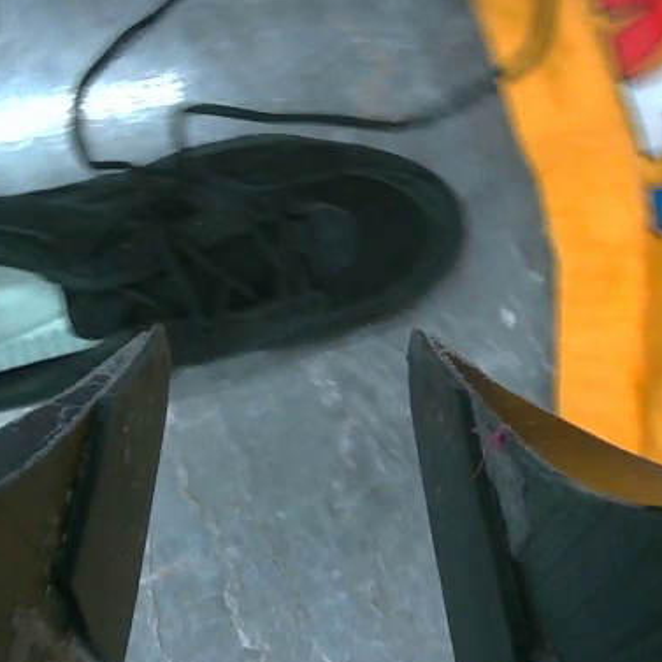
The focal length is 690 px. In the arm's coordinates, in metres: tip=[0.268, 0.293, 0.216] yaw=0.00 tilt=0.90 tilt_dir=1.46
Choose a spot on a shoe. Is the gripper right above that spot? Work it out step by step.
Shoe: pixel (255, 243)
Where the gripper would land: (248, 317)
Error right in the image ≈ 0.004 m
Error up in the image ≈ 0.029 m
Image right, in the arm's axes = (cos(yaw), sin(yaw)) = (cos(0.00), sin(0.00)) = (1.000, 0.000)
Image up, in the arm's axes = (-sin(yaw), cos(yaw)) = (0.000, 1.000)
Move = error right · image right + error up · image up = 0.004 · (1.000, 0.000) + 0.029 · (0.000, 1.000) = (0.004, 0.029) m
New position = tip + move = (0.268, 0.293) + (0.004, 0.029) = (0.272, 0.322) m
Distance to move = √(0.004² + 0.029²) = 0.029 m
Lined up (within 0.02 m)? 0.029 ≥ 0.02, so no
